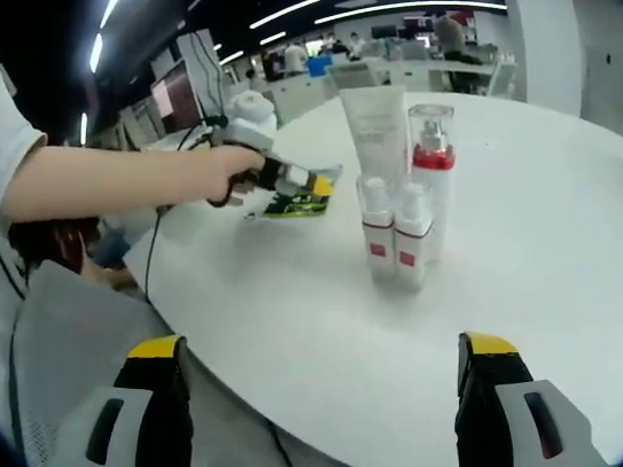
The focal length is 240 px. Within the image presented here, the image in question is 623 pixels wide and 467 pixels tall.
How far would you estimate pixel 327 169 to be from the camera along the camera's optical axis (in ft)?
1.62

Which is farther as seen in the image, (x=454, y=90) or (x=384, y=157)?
(x=454, y=90)

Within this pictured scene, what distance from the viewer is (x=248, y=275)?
32.5 centimetres

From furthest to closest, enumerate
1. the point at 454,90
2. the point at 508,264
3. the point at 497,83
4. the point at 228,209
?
1. the point at 454,90
2. the point at 497,83
3. the point at 228,209
4. the point at 508,264

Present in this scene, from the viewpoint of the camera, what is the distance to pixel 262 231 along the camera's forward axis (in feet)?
1.30

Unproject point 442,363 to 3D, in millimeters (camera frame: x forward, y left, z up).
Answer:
(169, -113, -115)

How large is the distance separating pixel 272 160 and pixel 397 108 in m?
0.18

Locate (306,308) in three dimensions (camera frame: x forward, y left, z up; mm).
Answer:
(261, 6, -82)

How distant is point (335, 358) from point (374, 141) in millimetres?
204

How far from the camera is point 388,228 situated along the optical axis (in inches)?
7.89

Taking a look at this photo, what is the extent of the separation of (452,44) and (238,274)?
449.6cm

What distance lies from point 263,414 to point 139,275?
401mm

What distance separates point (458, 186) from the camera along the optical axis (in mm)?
338

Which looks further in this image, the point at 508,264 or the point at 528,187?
the point at 528,187

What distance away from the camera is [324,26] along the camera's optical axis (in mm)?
3949

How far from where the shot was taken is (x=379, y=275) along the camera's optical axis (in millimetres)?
257

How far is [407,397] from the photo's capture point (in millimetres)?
158

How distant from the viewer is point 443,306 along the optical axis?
0.686ft

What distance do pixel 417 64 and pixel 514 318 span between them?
2751 millimetres

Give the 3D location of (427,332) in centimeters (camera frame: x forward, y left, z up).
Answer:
(19.7, -10.8, -9.4)

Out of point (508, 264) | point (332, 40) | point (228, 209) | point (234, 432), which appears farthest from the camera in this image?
point (332, 40)

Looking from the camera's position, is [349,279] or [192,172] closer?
[192,172]

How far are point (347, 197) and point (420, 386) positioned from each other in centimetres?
30.3
